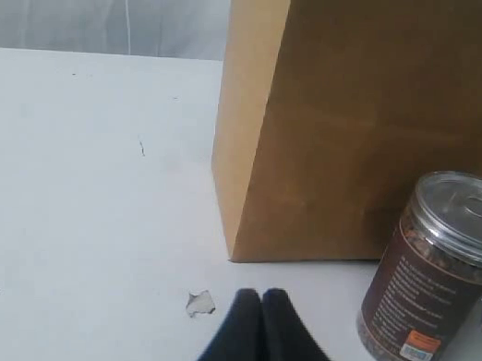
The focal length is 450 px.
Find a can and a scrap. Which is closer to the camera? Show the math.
Can: at (450, 271), depth ≈ 25.2 cm
Scrap: at (201, 303), depth ≈ 32.5 cm
Depths: 25.2 < 32.5
Answer: can
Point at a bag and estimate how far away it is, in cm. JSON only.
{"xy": [376, 121], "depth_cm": 29.2}
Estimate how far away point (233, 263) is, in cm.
36.4
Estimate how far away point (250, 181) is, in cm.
31.0
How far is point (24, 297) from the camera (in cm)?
30.3
